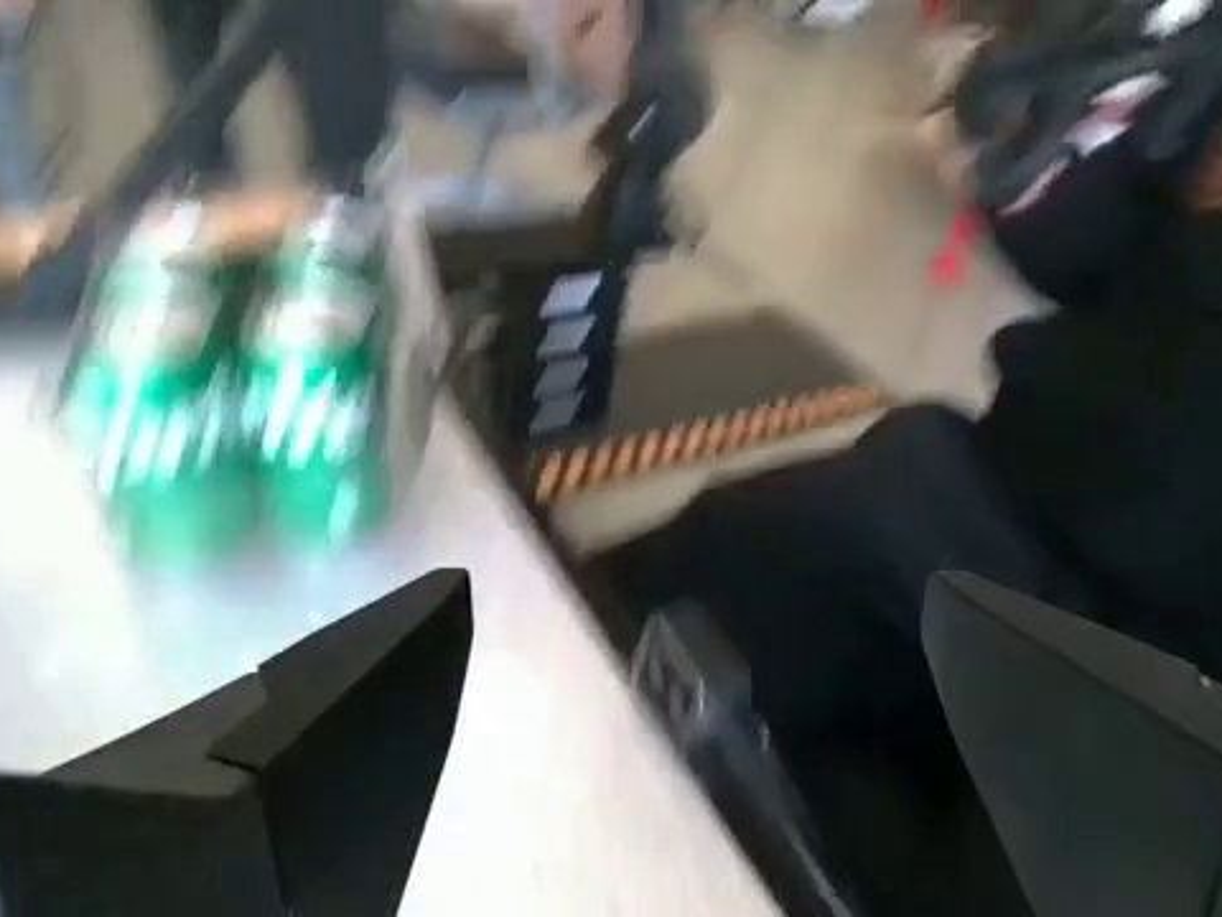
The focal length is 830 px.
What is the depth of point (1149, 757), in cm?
6.7
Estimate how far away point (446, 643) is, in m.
0.095
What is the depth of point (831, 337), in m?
1.894
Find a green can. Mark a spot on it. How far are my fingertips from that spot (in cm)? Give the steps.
Where the fingertips would meet: at (712, 611), depth ≈ 11.0 cm
Green can: at (319, 332), depth ≈ 39.4 cm
Forward = object depth - fingertip depth = 39.4 - 11.0 = 28.4 cm
Right of the fingertips ≈ -16.1 cm
Down from the fingertips ≈ -8.3 cm
Distance = √(forward² + right² + down²) = √(28.4² + (-16.1)² + (-8.3)²) = 33.7 cm
